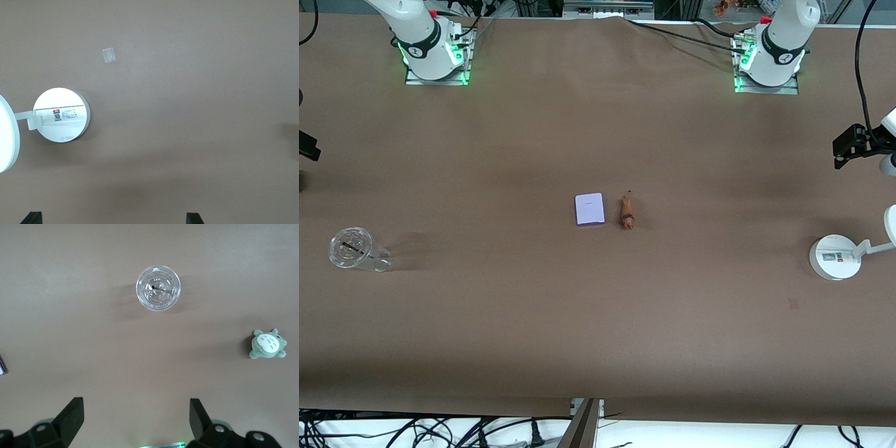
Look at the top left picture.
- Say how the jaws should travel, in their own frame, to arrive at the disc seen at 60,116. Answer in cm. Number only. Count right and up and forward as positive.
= [-14.1, +5.2, +36.9]
